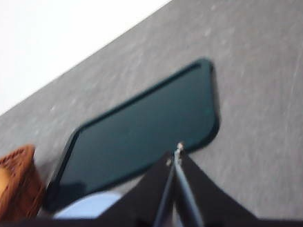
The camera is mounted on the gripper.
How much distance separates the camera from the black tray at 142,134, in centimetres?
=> 39.6 cm.
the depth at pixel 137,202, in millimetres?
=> 89 mm.
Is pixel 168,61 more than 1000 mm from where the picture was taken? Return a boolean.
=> False
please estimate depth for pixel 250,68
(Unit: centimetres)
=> 35.0 cm.
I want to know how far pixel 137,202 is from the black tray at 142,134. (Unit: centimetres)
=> 30.7 cm.
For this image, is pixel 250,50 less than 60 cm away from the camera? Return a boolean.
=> True
